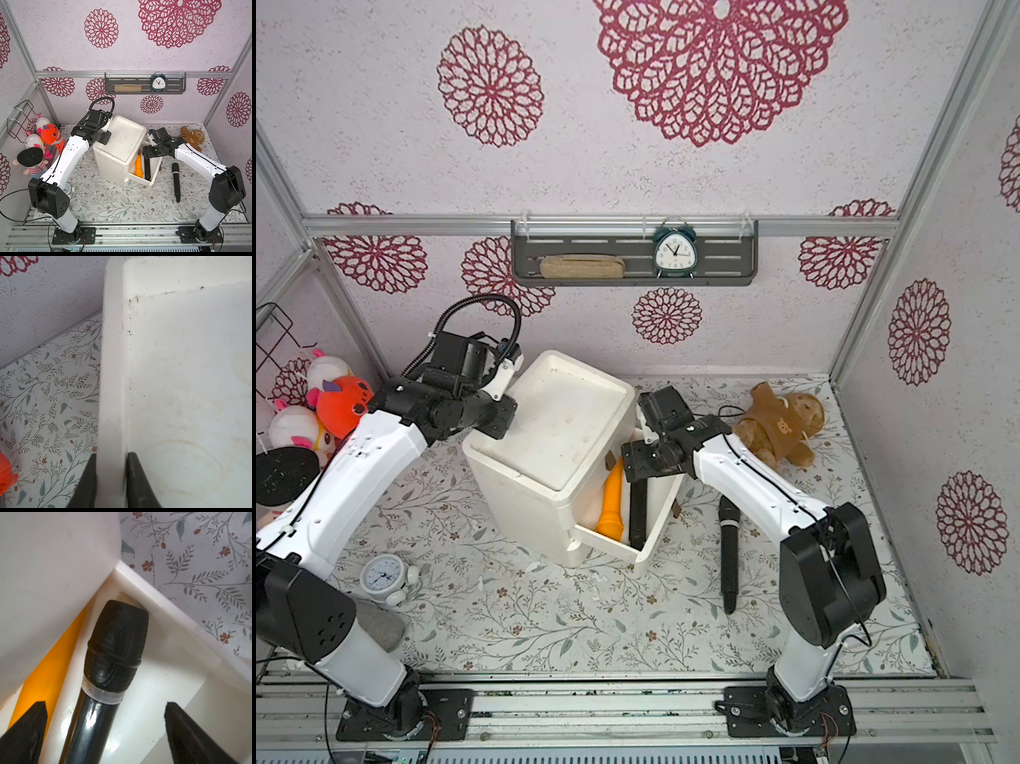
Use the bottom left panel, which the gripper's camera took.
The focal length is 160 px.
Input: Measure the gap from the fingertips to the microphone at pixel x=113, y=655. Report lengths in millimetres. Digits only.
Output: 33
